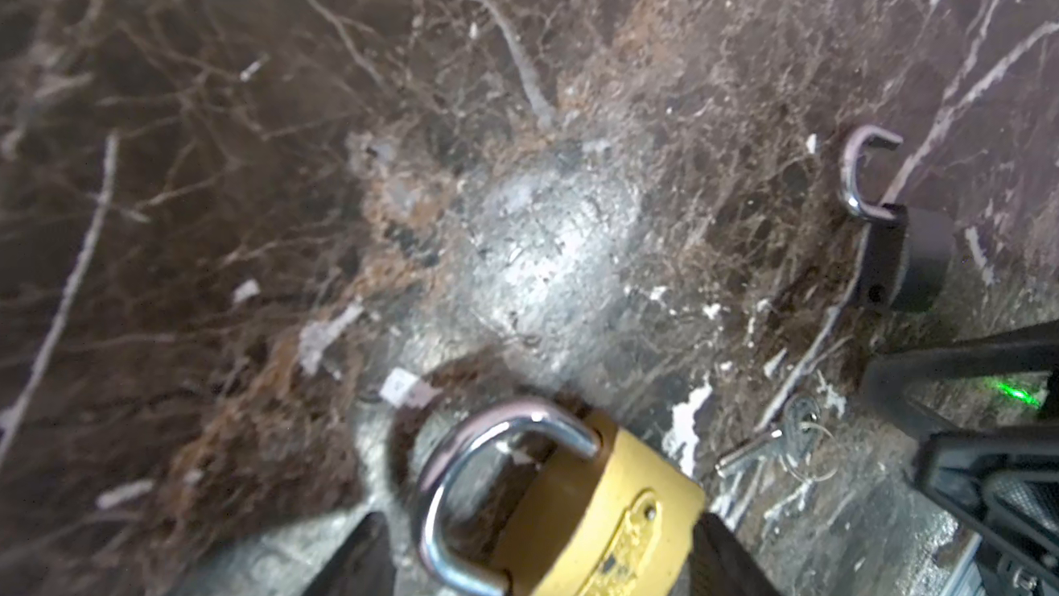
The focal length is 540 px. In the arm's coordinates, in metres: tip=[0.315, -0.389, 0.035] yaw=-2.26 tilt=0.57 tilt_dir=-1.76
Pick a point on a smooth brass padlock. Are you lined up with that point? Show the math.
Smooth brass padlock: at (588, 556)
Where the gripper would land: (473, 466)
Error right in the image ≈ 0.018 m
Error up in the image ≈ -0.016 m
Image right, in the arm's axes = (cos(yaw), sin(yaw)) = (cos(-2.26), sin(-2.26)) = (-0.636, -0.772)
Image up, in the arm's axes = (-sin(yaw), cos(yaw)) = (0.772, -0.636)
Move = error right × image right + error up × image up = 0.018 × (-0.636, -0.772) + (-0.016) × (0.772, -0.636) = (-0.024, -0.004) m
Target = tip + move = (0.315, -0.389) + (-0.024, -0.004) = (0.291, -0.393) m
Length of the move = √((-0.024)² + (-0.004)²) = 0.024 m
Lined up (within 0.02 m)? 0.024 ≥ 0.02, so no
